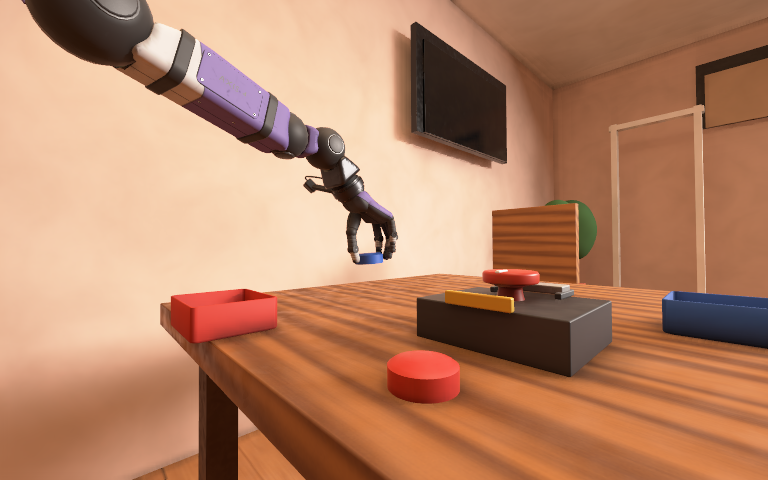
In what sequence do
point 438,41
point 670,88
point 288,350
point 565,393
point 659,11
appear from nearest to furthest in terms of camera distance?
point 565,393 → point 288,350 → point 438,41 → point 659,11 → point 670,88

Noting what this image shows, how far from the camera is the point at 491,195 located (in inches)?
118.40

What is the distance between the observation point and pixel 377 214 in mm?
633

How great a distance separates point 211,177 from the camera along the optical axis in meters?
1.371

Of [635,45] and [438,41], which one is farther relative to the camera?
[635,45]

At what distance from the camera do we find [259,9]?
5.004ft

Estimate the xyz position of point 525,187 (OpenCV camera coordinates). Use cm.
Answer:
(156.3, -58.0, 352.1)

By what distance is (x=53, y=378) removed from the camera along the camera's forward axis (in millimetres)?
1041

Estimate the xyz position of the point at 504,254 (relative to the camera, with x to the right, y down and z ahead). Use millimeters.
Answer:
(626, 75, 1656)

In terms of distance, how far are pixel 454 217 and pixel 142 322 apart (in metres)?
2.093

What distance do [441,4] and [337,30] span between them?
1191 millimetres

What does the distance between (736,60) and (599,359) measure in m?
4.294

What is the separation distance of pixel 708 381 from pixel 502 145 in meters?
2.824

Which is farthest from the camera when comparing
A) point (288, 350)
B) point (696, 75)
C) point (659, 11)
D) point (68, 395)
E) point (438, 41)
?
point (696, 75)

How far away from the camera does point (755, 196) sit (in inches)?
112.61

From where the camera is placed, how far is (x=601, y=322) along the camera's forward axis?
34.9 centimetres

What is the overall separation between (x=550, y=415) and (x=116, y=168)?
148.5 cm

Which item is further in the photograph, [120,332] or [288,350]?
[120,332]

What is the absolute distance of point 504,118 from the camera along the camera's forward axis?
2.849 m

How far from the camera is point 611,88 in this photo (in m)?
3.654

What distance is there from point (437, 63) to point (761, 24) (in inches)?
123.90

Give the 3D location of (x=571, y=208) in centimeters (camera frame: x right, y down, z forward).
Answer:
(84.0, -14.1, 142.8)

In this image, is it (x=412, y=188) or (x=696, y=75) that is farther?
(x=696, y=75)
